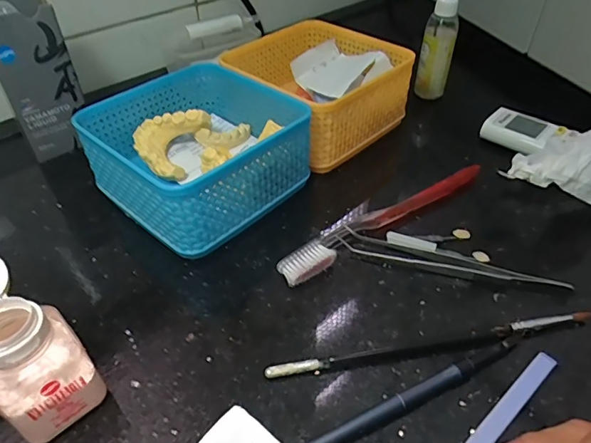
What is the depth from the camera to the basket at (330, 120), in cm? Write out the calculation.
Opposite edges: (281, 29), (377, 140)
Real size across the line of sight ≈ 13.3 cm
Size in the image = √((377 - 281)² + (140 - 29)²) = 147 px
Focal length ≈ 460 px
Distance from the camera = focal length · real size / size in the image = 460 · 13.3 / 147 = 41.6 cm
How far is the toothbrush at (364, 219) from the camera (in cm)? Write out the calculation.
Opposite edges: (284, 280), (476, 164)
Real size across the line of sight ≈ 16.0 cm
Size in the image = √((476 - 284)² + (280 - 164)²) = 224 px
Distance from the camera = focal length · real size / size in the image = 460 · 16.0 / 224 = 32.9 cm
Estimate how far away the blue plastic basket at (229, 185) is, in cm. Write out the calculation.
Opposite edges: (100, 191), (310, 108)
Real size across the line of sight ≈ 17.2 cm
Size in the image = √((310 - 100)² + (191 - 108)²) = 226 px
Distance from the camera = focal length · real size / size in the image = 460 · 17.2 / 226 = 35.0 cm
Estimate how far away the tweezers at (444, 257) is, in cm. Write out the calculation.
Opposite edges: (349, 233), (574, 289)
Real size across the line of sight ≈ 15.2 cm
Size in the image = √((574 - 349)² + (289 - 233)²) = 232 px
Distance from the camera = focal length · real size / size in the image = 460 · 15.2 / 232 = 30.1 cm
